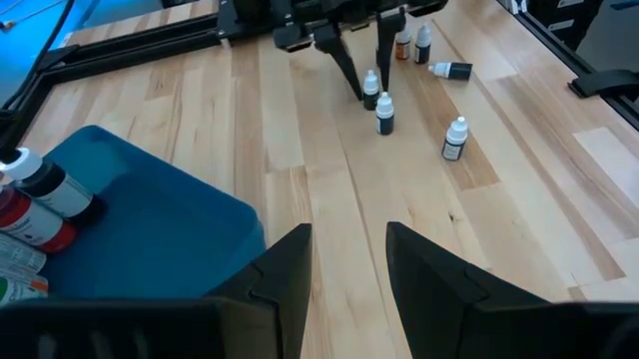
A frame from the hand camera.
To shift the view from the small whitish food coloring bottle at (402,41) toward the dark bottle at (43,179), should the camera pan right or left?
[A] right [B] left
[B] left
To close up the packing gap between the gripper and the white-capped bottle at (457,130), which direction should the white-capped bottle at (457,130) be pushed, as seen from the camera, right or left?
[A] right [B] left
[B] left
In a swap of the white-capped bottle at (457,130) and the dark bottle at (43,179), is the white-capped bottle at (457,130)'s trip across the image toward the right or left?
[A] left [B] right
[A] left
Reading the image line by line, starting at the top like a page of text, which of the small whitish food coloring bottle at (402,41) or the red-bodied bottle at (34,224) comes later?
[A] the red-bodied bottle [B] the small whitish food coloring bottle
[A] the red-bodied bottle
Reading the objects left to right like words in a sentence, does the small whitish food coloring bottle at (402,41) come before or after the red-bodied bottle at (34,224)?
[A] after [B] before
[A] after
